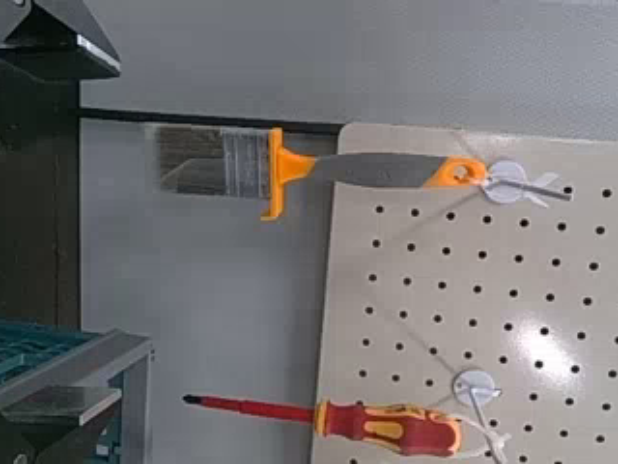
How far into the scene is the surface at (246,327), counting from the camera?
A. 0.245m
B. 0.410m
B. 0.410m
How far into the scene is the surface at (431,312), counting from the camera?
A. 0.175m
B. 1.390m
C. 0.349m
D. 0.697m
C. 0.349m
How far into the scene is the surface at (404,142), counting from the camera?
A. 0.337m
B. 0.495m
A. 0.337m
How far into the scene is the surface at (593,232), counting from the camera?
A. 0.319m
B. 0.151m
A. 0.319m
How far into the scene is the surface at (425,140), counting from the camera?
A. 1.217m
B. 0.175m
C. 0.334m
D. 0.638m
C. 0.334m
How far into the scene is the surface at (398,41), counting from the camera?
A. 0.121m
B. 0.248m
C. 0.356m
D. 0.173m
C. 0.356m
